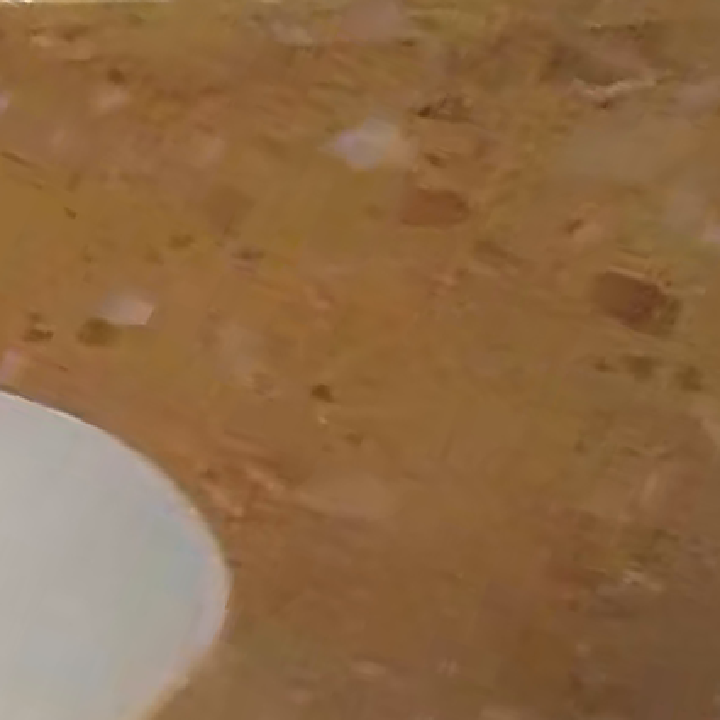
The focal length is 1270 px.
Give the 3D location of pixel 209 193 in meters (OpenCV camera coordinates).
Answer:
(-0.063, -0.070, 0.529)

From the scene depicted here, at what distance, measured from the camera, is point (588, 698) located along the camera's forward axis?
2.744 ft

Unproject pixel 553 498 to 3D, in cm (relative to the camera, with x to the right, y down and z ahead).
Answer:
(10.3, 7.4, 68.3)

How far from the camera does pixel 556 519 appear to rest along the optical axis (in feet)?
2.272

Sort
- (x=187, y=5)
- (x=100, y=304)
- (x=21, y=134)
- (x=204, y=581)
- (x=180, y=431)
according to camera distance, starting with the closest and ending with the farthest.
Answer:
(x=187, y=5) → (x=21, y=134) → (x=100, y=304) → (x=180, y=431) → (x=204, y=581)

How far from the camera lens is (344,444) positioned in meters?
0.643

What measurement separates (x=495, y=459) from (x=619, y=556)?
0.114 metres

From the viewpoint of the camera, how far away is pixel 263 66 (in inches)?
18.30

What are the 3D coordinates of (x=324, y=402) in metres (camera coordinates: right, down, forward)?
(-0.017, 0.020, 0.624)

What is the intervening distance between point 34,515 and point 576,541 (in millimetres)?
420

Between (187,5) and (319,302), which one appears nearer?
(187,5)

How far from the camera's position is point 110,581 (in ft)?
3.065

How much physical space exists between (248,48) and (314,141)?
0.197 ft

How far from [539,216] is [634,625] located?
0.335 m

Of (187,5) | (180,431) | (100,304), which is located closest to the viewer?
(187,5)

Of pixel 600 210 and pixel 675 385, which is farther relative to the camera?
pixel 675 385

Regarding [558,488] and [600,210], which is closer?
[600,210]

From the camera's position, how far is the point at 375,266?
56.4cm

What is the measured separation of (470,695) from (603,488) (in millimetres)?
245

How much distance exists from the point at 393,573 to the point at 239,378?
0.179 m

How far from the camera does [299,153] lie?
1.670 ft

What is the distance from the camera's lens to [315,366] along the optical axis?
61.0 cm

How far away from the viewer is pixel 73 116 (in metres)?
0.494
